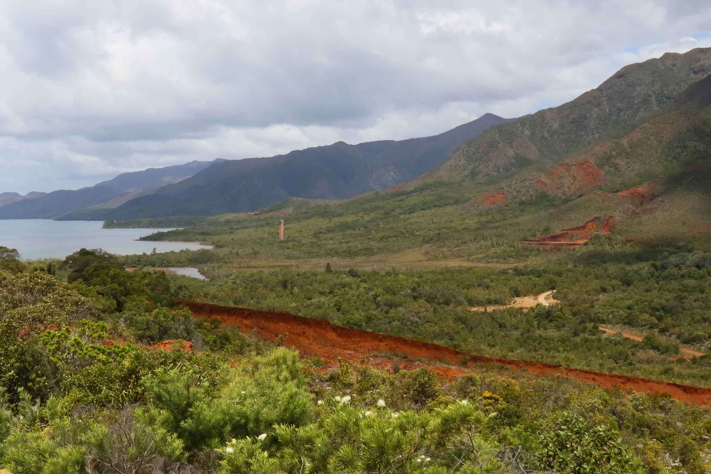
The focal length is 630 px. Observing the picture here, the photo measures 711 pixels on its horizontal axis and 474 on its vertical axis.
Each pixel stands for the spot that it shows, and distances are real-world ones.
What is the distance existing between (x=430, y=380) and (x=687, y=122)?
80.7 meters

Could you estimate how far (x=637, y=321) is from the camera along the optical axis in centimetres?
3070

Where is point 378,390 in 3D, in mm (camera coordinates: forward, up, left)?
(9936, -2424, -334)

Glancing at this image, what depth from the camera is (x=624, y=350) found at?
24.5m

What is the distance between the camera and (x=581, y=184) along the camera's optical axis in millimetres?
81424

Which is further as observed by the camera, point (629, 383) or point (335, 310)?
point (335, 310)

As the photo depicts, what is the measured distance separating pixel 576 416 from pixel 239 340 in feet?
41.9

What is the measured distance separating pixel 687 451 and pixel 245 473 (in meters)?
7.19

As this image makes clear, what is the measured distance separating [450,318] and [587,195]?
156 ft

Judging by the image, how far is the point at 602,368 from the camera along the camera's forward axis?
807 inches

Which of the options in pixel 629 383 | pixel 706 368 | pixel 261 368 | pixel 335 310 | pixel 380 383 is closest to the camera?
pixel 261 368

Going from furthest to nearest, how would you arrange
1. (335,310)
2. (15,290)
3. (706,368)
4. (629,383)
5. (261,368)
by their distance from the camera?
(335,310) > (706,368) > (629,383) > (15,290) > (261,368)

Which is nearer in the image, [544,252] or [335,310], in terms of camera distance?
[335,310]

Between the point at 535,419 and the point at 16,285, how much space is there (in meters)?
12.6

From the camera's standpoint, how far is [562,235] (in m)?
63.9

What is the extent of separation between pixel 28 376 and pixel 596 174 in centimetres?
8130

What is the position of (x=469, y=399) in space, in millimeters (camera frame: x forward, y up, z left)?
(8905, -2276, -1566)

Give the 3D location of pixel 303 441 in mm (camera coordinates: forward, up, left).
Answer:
(4803, -1580, 413)

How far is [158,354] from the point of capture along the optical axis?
9038mm

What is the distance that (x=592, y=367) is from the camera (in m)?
20.6

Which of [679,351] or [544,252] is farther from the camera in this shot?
[544,252]

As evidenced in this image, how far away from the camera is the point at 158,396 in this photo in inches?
239

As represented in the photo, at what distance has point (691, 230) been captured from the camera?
55.6 meters
